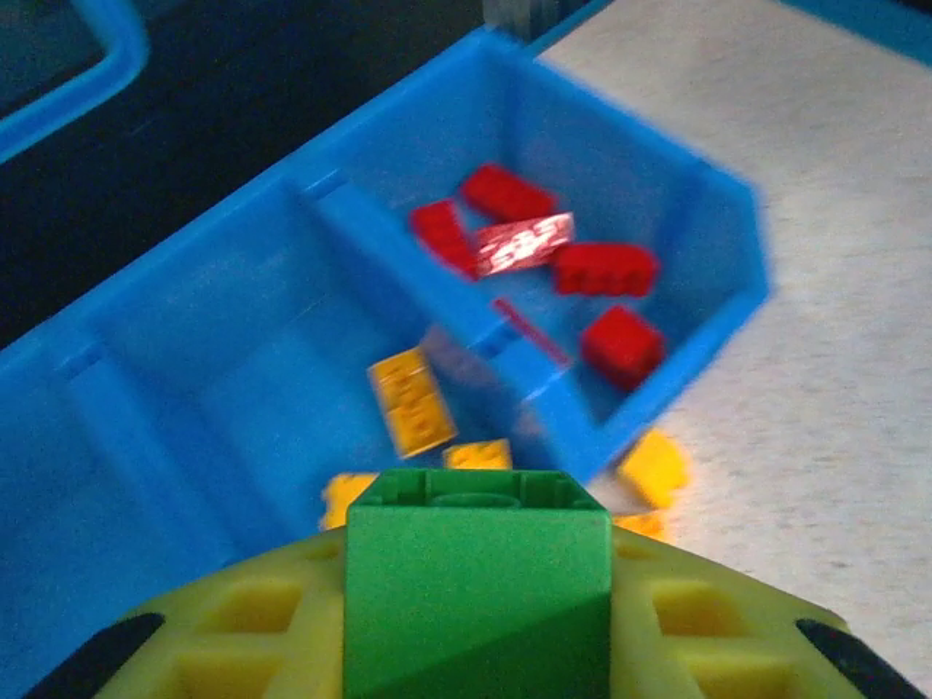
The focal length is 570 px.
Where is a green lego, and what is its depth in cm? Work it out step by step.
Pixel: (481, 568)
Edge pixels: (345, 583), (610, 583)
Size in the image = 610 − 345 = 265 px
True size ≈ 3.2 cm
Depth = focal length × true size / size in the image = 570 × 3.2 / 265 = 6.9 cm
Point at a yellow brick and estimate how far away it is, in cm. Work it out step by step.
Pixel: (481, 455)
Edge pixels: (444, 455), (508, 455)
Size in the image = 508 − 444 = 64 px
True size ≈ 3.5 cm
Depth = focal length × true size / size in the image = 570 × 3.5 / 64 = 31.2 cm
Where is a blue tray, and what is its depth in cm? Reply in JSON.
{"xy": [219, 342], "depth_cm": 36.3}
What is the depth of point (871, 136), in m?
0.44
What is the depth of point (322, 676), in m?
0.05
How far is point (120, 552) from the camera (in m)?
0.34
